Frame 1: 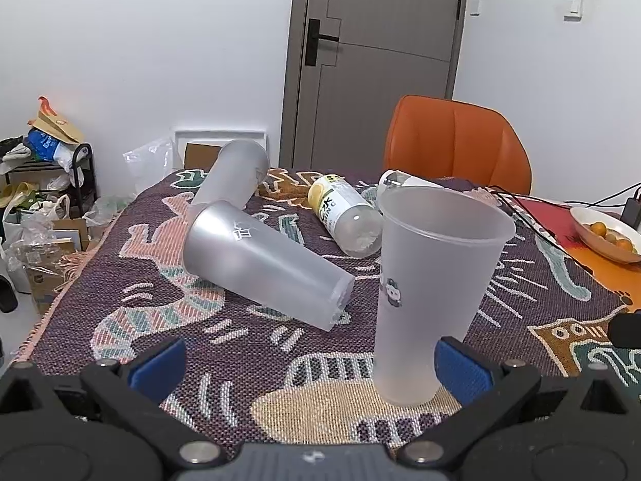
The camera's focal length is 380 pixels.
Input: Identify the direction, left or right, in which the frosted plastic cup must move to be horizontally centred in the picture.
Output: left
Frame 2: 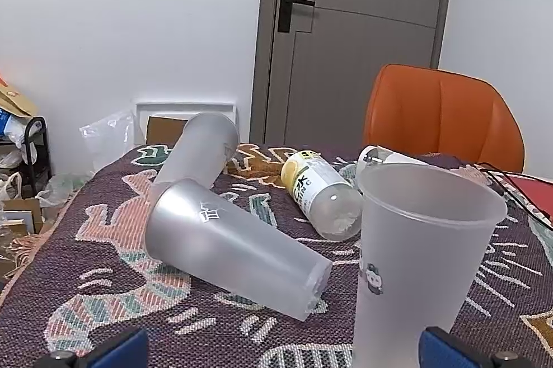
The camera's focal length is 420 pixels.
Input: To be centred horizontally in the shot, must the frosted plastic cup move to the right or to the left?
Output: left
